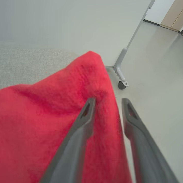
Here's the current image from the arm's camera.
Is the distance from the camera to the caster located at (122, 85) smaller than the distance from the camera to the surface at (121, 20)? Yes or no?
No
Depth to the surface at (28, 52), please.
33.5 centimeters
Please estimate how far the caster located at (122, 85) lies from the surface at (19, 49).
59.2 centimeters
